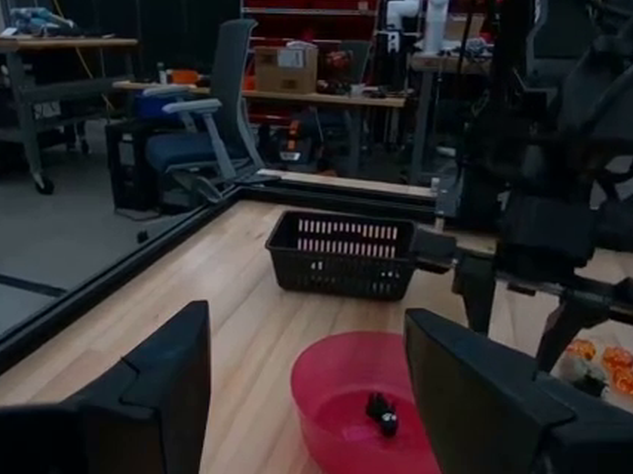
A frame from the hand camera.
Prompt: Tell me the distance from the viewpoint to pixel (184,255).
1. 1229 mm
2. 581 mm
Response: 2

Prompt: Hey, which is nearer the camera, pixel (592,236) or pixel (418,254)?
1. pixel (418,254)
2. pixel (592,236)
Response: 2

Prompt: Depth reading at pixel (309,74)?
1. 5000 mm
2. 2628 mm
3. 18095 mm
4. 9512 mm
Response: 2

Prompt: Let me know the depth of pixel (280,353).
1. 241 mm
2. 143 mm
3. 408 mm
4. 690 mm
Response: 3

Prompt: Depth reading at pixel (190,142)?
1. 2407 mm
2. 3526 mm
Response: 1

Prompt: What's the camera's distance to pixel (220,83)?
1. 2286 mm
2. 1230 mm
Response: 1

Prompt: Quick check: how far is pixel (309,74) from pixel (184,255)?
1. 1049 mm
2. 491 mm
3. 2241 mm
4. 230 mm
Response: 3

